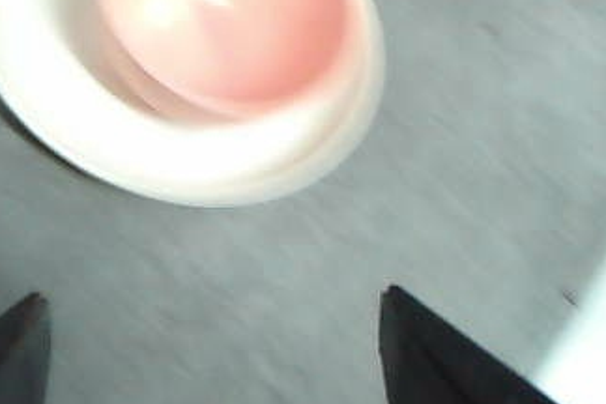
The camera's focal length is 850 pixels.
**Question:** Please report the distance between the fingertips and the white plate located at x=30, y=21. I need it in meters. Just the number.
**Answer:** 0.292

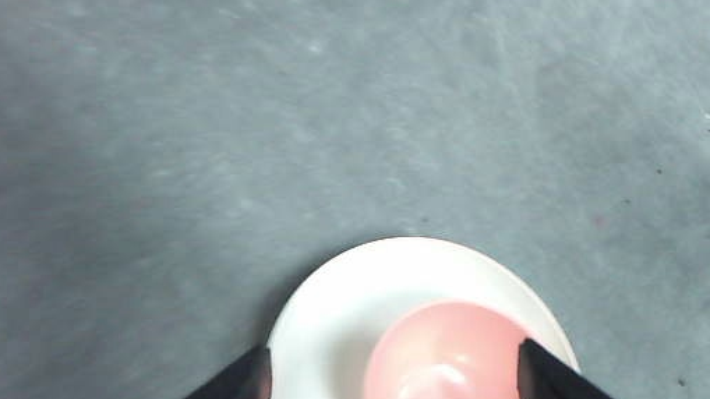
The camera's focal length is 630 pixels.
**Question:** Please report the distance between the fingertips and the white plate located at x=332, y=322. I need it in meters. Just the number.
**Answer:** 0.284

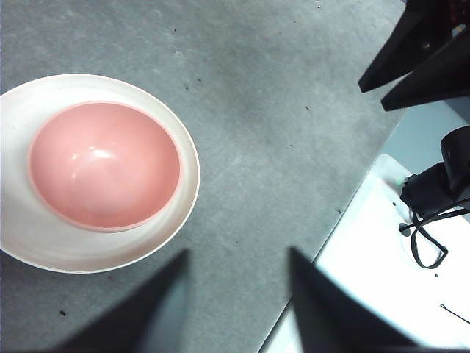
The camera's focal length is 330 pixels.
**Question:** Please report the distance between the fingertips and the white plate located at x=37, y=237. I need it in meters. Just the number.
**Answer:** 0.186

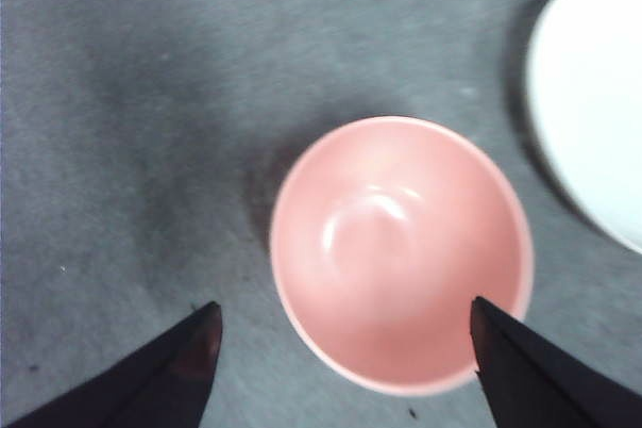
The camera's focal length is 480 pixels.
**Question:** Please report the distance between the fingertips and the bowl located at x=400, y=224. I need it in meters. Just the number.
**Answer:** 0.149

